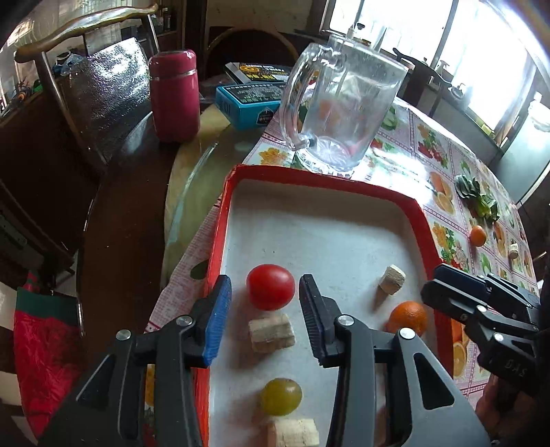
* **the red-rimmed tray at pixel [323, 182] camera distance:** 19.2 cm
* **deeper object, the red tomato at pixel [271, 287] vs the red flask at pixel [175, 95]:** the red flask
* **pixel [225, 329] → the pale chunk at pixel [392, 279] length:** 13.6 cm
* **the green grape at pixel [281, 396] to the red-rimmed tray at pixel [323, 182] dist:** 17.7 cm
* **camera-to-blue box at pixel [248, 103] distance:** 24.0 cm
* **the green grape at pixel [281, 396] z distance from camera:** 9.5 cm
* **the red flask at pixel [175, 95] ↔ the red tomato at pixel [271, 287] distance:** 25.5 cm
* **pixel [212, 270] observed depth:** 12.7 cm
